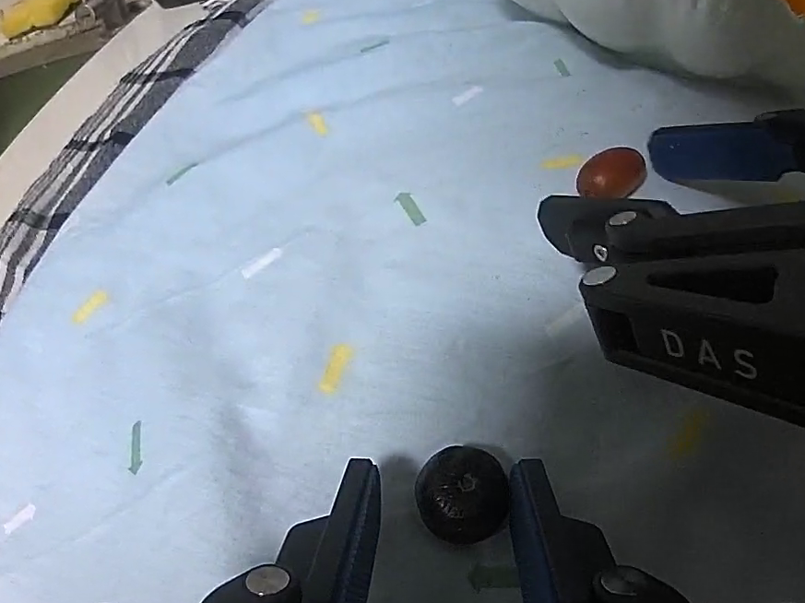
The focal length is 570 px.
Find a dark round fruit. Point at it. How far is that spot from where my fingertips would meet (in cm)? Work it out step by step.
Where the fingertips would meet: at (442, 478), depth ≈ 13.1 cm
Dark round fruit: at (462, 504), depth ≈ 11.9 cm
Ahead = object depth - fingertip depth = 11.9 - 13.1 = -1.2 cm
Right of the fingertips ≈ 0.4 cm
Down from the fingertips ≈ 0.3 cm
Total distance = sqrt(ahead^2 + right^2 + down^2) = sqrt((-1.2)^2 + 0.4^2 + 0.3^2) = 1.3 cm
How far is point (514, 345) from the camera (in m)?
0.153
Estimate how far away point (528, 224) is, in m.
0.179
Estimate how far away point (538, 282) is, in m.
0.166
